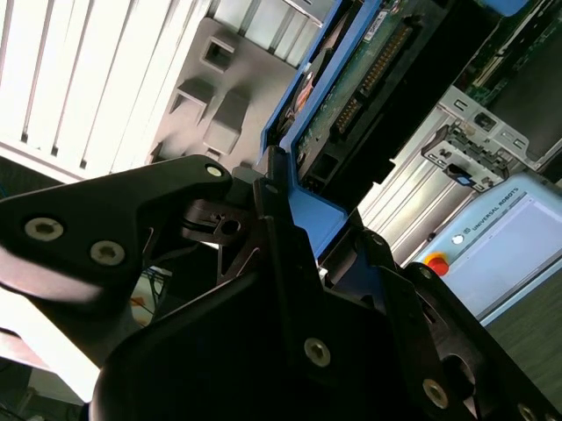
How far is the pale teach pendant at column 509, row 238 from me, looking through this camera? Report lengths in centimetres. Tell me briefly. Its depth is about 51.6cm.
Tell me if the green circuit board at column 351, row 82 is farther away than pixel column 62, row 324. Yep.
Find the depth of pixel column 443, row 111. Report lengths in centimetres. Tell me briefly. The depth is 45.0cm.
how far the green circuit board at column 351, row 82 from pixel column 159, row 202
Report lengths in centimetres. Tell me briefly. It's about 8.5cm.
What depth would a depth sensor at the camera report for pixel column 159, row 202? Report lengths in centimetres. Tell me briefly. Somewhere near 8.9cm.
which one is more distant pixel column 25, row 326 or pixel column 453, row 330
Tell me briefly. Pixel column 453, row 330, I'd say.
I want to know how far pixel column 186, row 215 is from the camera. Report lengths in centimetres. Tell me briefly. 10.4cm.
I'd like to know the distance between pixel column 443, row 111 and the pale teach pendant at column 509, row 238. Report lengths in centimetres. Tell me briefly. 22.5cm or so.
